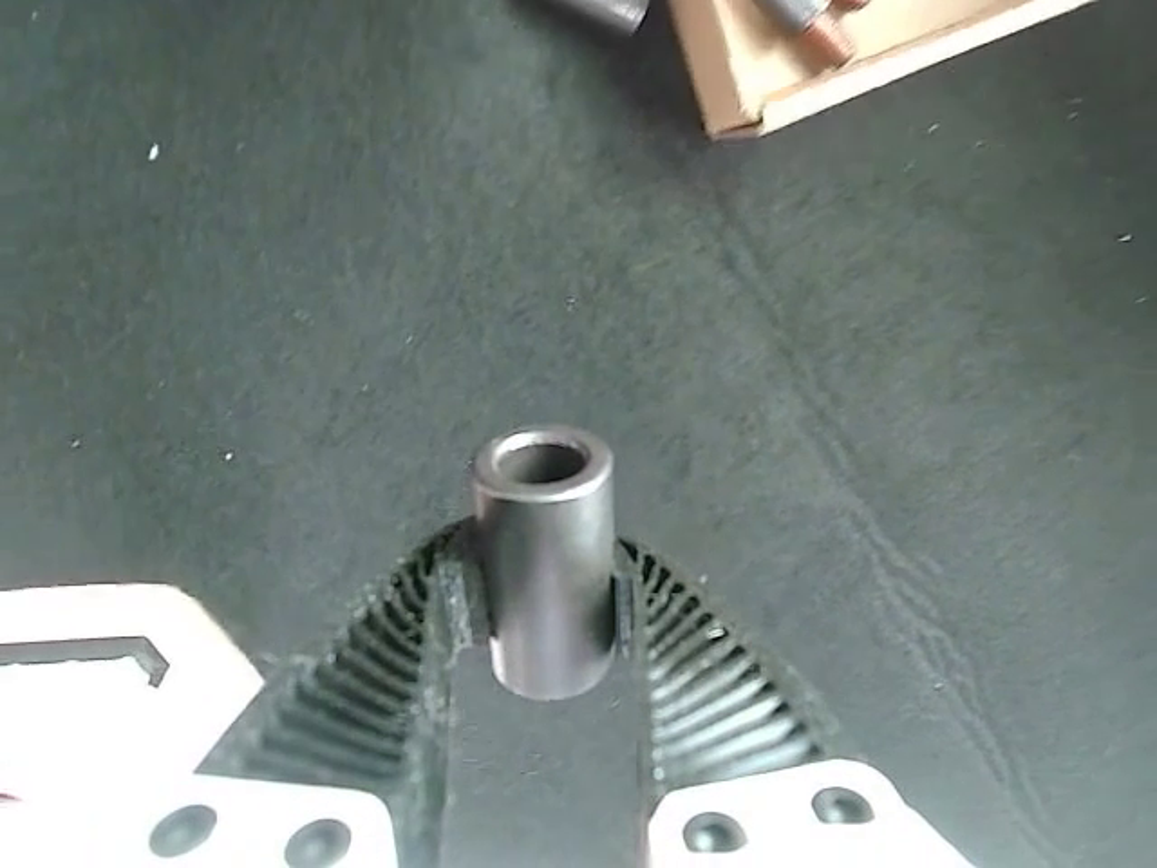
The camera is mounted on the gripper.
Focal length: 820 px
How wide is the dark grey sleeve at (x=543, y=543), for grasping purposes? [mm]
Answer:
Approximately 20 mm
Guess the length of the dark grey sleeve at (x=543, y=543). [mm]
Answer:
Approximately 42 mm
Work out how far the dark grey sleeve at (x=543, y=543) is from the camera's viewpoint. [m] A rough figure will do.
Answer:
Approximately 0.11 m
